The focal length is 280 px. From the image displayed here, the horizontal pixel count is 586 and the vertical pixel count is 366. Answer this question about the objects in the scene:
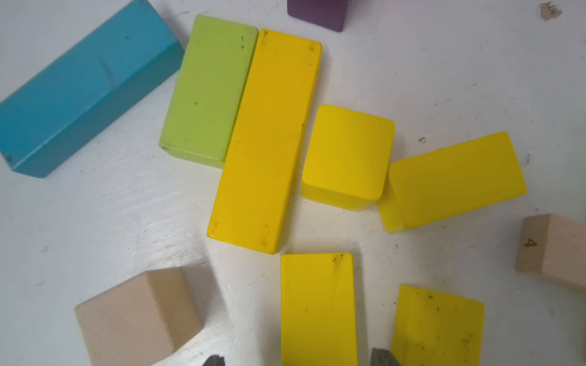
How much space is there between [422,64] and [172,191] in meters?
0.14

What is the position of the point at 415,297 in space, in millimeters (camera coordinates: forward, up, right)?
(113, -43, 48)

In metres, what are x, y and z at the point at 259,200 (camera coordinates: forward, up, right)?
(0.117, -0.007, -0.014)

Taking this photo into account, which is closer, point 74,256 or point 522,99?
point 74,256

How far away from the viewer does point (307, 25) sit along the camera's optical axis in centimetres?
14.8

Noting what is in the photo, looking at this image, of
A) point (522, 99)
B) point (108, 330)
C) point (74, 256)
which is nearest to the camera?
point (108, 330)

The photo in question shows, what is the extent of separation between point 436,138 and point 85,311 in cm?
16.2

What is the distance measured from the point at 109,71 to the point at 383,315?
158 mm

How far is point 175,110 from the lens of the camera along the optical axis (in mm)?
121

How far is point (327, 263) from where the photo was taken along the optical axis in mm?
114

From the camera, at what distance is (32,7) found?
0.477 ft

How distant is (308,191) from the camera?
12.0 centimetres

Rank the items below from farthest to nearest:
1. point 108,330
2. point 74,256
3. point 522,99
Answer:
point 522,99 → point 74,256 → point 108,330

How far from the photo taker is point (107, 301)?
9.3 centimetres

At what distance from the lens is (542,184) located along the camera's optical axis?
0.14 m

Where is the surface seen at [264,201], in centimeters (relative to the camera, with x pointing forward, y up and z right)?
(11.7, -0.7, -1.2)

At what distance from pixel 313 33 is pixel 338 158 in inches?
2.77

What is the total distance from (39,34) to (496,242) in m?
0.24

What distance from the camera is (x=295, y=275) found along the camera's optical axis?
113 millimetres

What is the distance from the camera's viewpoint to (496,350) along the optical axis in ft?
0.41

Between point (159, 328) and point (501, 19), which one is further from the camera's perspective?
point (501, 19)

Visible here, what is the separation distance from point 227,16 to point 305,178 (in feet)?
0.31

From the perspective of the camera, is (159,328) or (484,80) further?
(484,80)
